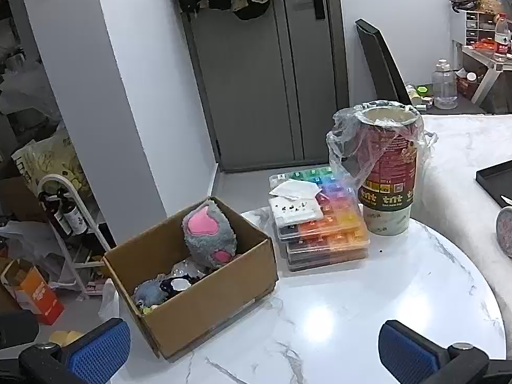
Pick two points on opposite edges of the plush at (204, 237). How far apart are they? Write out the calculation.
Physical size ≈ 6.7 cm
Edges: (187, 246), (230, 225)
Apparent size = √((230 − 187)² + (246 − 225)²) = 48 px
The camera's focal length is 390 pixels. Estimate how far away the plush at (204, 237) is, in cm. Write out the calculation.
Distance from the camera = focal length × physical size / apparent size = 390 × 6.7 / 48 = 54.4 cm
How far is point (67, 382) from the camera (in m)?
0.069
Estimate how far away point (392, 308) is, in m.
0.509
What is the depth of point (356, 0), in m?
1.631
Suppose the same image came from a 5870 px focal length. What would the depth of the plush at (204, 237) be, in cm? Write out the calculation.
Distance from the camera = focal length × physical size / apparent size = 5870 × 6.7 / 48 = 819.4 cm
